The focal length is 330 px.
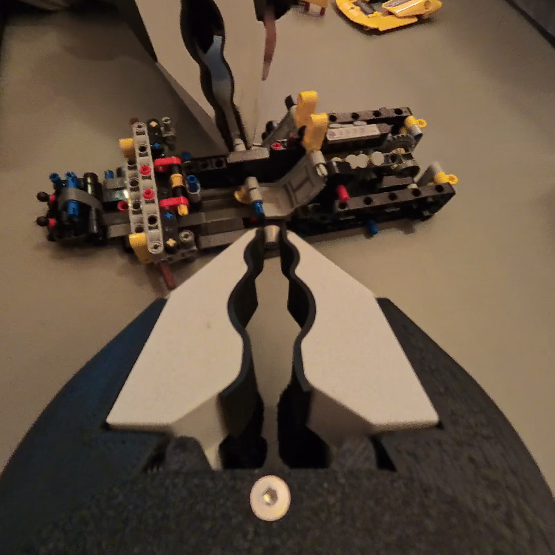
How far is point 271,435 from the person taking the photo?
6.21 inches

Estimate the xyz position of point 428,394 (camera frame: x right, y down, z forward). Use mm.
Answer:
(31, 24, 70)

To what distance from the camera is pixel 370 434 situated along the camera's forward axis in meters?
0.064

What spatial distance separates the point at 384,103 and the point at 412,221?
11.7cm

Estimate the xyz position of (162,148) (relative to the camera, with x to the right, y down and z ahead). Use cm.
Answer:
(-6.6, -7.5, 19.1)

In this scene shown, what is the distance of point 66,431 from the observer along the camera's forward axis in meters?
0.063

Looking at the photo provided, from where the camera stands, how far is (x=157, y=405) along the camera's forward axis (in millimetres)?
68

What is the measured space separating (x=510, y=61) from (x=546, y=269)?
8.99 inches

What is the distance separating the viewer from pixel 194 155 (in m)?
0.226

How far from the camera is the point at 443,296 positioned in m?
0.198

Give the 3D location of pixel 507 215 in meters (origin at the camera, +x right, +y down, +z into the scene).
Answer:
(0.160, -0.043, 0.230)

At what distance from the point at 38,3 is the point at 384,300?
371mm

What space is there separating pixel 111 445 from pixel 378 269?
17.1 cm

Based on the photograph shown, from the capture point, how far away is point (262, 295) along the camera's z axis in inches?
7.38

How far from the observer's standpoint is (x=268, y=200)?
18.8 cm

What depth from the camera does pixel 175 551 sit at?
0.045 metres
